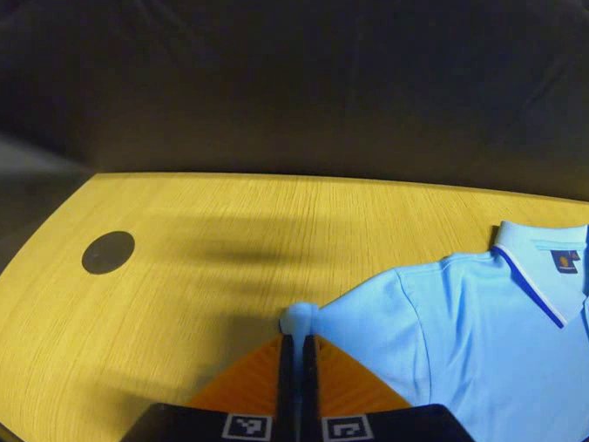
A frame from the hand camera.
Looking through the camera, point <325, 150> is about 211mm away.
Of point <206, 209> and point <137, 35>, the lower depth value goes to point <137, 35>.
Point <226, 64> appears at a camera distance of 148mm.
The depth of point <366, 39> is 126mm.
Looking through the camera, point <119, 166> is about 242mm away.
